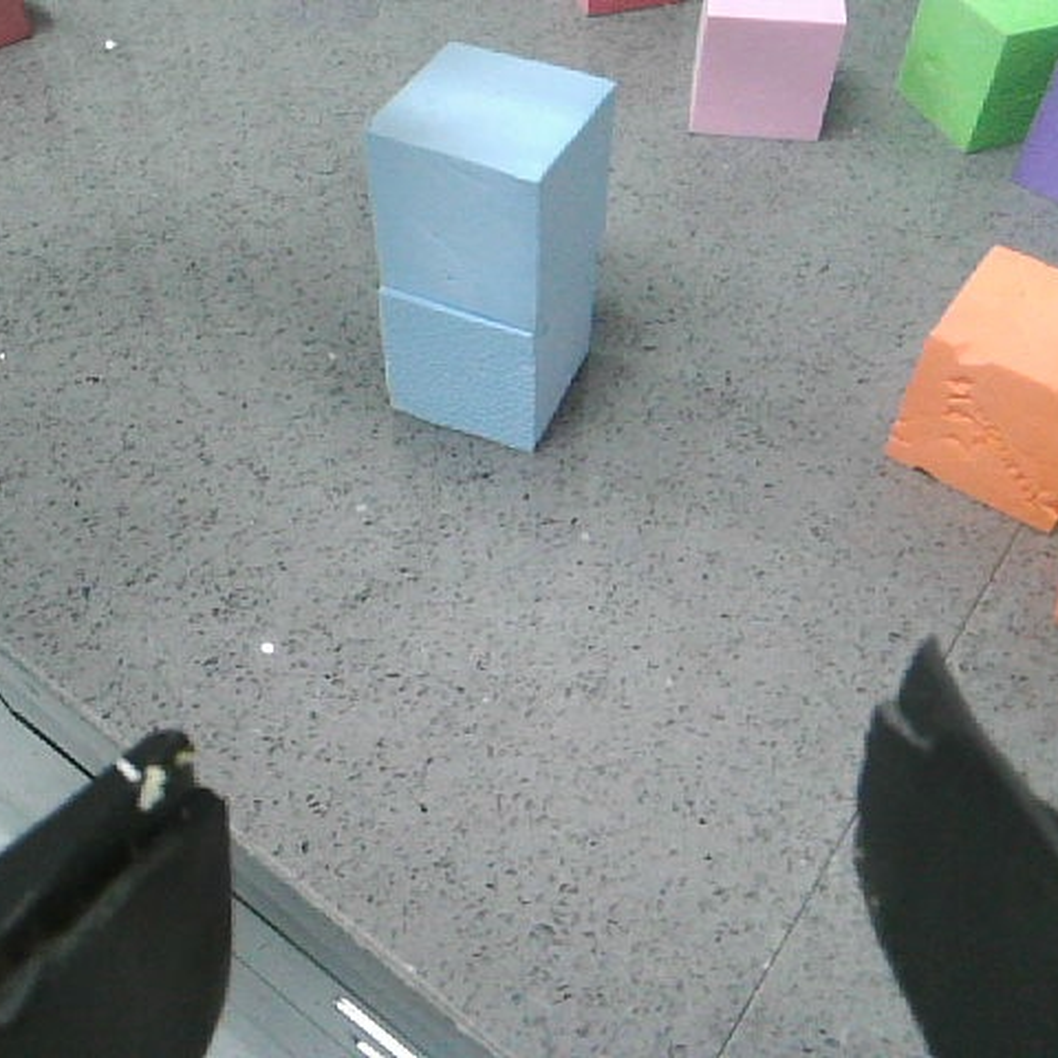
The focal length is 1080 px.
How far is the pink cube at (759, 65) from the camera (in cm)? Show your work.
True size ≈ 6.3 cm
Edges: (696, 61), (834, 71)
Size in pixels = √((834 - 696)² + (71 - 61)²) = 138 px
Distance from the camera = focal length × true size / size in pixels = 1080 × 6.3 / 138 = 49.3 cm
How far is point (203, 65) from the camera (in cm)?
57.5
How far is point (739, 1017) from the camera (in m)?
0.28
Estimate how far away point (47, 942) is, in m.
0.08
